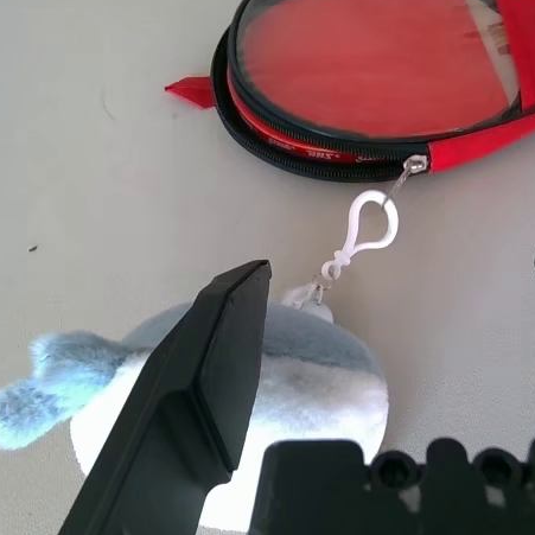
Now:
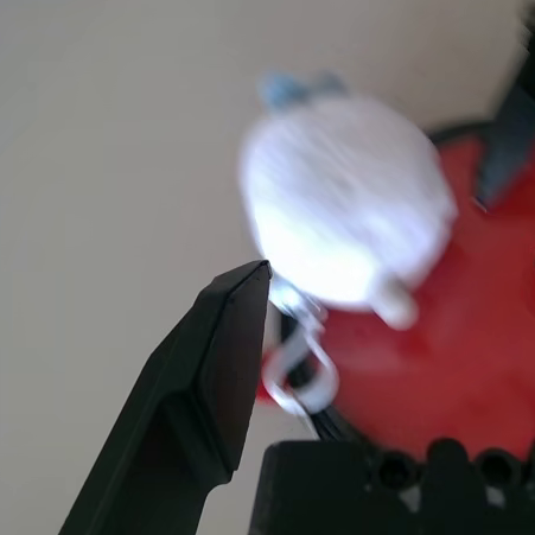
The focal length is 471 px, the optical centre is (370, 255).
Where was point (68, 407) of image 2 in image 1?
[35, 88]
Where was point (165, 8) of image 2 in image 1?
out of view
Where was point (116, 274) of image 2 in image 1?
[94, 14]
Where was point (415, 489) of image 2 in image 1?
on the gripper
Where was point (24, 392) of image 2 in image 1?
out of view
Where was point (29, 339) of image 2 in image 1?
[3, 39]
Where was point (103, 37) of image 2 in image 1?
out of view
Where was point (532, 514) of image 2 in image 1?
on the gripper
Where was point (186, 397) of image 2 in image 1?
on the gripper
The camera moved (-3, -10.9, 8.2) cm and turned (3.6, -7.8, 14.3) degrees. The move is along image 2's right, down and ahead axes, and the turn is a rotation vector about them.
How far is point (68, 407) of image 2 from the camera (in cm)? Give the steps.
In image 1: (35, 88)
Lens distortion: small
Without the rotation = (35, 88) rotated by (-3.6, 7.8, -14.3) degrees = (103, 204)
Shift in y = 204 - 407 = -203 px
Pixels from centre = 204 - 255 = -51 px
Depth = (focal length * move down - pixels from centre * move ahead) / shift = (471 * (-10.9) - (-51) * 8.2) / (-203) = (-5133.9 - (-418.2)) / (-203) = -4715.7 / (-203) = 23.2 cm
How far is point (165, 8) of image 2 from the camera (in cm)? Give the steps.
In image 1: out of view, so can't triangulate
Depth by eye: about 44.5 cm
